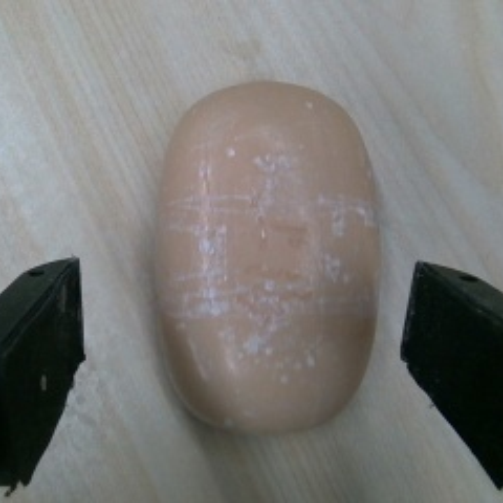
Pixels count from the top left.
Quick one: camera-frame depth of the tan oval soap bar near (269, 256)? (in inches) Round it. It's about 4 in away.
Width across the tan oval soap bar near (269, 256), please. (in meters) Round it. Maybe 0.06 m.
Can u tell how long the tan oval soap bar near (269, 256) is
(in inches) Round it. It comes to about 4 in.
